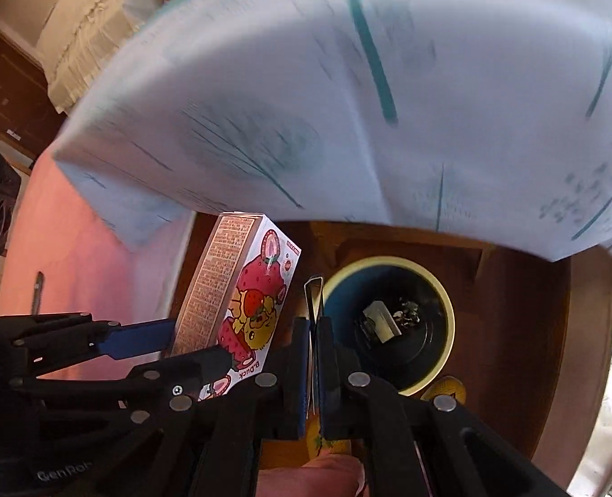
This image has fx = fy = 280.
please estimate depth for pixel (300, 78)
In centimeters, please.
~9 cm
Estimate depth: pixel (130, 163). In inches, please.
~7 in
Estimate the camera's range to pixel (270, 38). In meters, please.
~0.08 m
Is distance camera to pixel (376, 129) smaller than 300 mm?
Yep
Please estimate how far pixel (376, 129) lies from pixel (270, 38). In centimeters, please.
~6 cm
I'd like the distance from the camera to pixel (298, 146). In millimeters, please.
~135 mm
